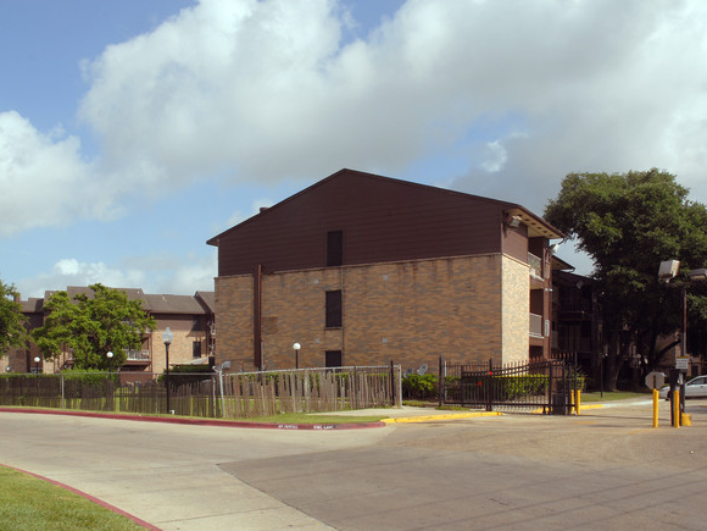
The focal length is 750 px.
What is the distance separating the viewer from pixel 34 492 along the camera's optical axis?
9.11m

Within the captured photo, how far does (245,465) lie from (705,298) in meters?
36.1

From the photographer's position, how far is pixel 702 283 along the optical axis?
42.4 meters

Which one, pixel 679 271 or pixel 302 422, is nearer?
pixel 302 422

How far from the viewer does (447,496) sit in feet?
32.6

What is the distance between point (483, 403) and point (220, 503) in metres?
18.0

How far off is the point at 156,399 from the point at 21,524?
1957 cm

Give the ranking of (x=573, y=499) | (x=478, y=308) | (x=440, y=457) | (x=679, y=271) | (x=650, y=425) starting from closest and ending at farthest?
(x=573, y=499) < (x=440, y=457) < (x=650, y=425) < (x=478, y=308) < (x=679, y=271)

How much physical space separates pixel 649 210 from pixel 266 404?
30.2 meters

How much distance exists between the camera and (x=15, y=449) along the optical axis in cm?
1564

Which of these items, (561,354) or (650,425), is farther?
(561,354)

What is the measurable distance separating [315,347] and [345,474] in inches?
1071

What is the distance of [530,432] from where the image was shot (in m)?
17.1

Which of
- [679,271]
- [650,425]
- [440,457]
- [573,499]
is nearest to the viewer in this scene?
[573,499]

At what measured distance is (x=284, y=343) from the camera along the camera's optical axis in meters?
40.1

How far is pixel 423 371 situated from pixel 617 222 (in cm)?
1860

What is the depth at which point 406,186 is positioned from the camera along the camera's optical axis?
36161 mm

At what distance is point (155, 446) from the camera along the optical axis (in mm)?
16165

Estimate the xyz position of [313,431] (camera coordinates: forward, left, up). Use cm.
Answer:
(1949, 102, -428)

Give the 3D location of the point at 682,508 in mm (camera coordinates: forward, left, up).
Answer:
(9201, -3983, -2942)

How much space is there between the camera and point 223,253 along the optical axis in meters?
43.1

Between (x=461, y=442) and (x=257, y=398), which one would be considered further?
(x=257, y=398)

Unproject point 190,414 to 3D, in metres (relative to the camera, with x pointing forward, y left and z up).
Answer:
(24.65, 5.33, -4.87)
